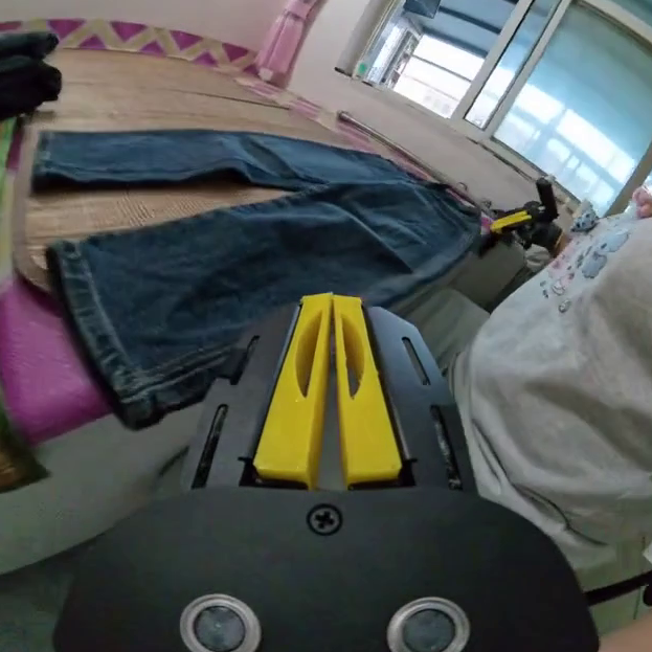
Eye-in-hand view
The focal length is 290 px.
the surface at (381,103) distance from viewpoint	131 centimetres
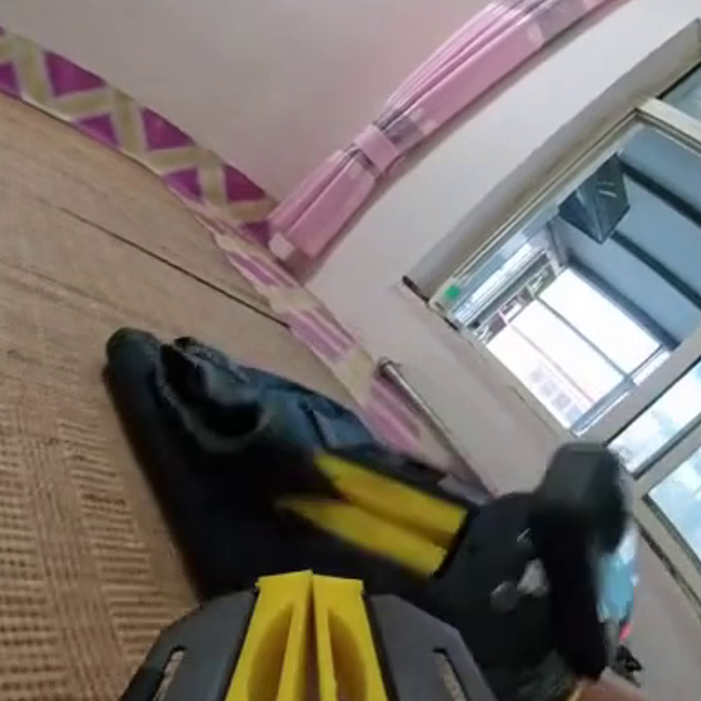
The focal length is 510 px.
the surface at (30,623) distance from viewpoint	14 centimetres
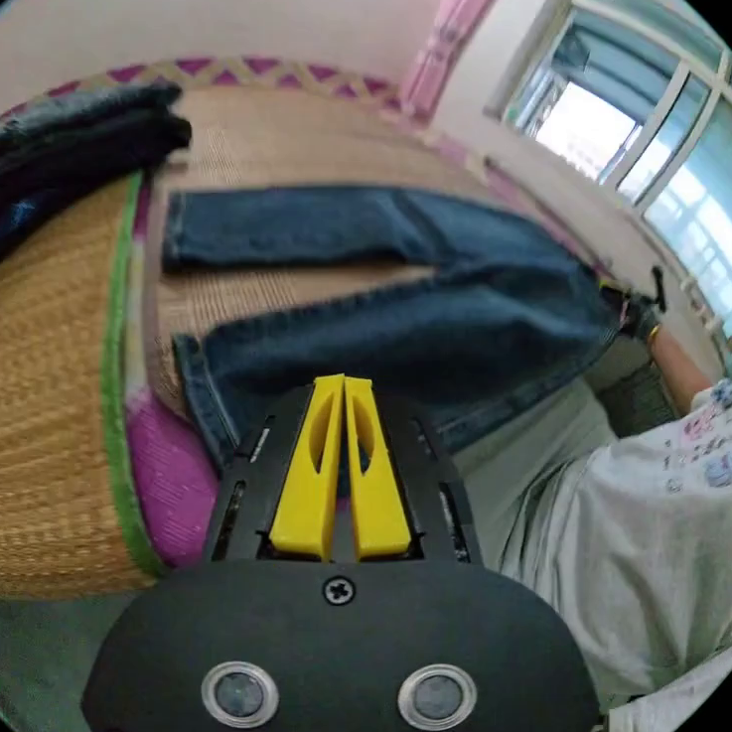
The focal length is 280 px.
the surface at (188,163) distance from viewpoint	34 centimetres
